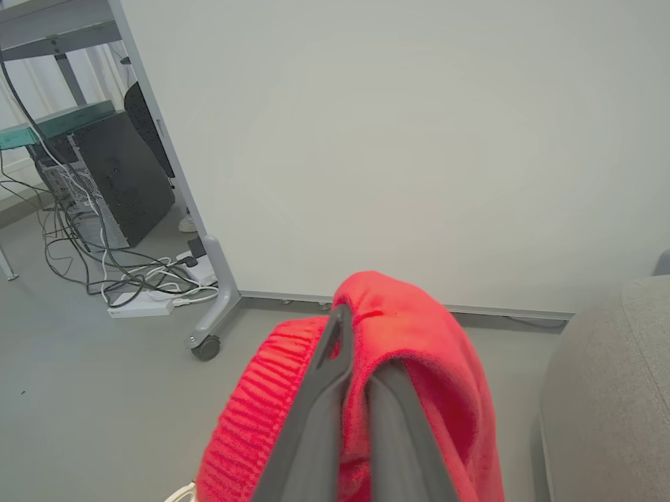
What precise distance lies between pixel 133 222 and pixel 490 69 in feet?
4.854

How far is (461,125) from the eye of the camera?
58.6 centimetres

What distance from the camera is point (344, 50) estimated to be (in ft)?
1.905

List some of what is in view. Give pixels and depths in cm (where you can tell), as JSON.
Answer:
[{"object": "red fabric", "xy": [409, 353]}, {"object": "dark computer case", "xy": [122, 174], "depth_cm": 149.9}, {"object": "power strip", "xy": [144, 296], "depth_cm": 110.8}]

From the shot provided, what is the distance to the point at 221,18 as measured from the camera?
610 millimetres

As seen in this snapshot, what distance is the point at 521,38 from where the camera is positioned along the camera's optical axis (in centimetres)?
50.4

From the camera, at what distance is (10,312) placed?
1185 mm

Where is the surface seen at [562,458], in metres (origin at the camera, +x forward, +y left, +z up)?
(0.357, -0.256, -0.233)

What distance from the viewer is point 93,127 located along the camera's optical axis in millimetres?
1352

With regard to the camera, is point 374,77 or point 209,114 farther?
point 209,114

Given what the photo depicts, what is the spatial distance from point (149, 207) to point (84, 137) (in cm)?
42.1

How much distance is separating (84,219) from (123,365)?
0.793 meters

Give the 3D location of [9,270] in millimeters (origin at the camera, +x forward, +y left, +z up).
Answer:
(1422, 1302, -79)

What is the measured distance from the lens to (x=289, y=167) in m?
0.716

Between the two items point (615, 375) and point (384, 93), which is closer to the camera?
point (615, 375)

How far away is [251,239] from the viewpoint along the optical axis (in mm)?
843

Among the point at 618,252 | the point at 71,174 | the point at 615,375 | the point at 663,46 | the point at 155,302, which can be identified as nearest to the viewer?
the point at 615,375

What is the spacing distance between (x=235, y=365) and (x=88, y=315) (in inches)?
23.76
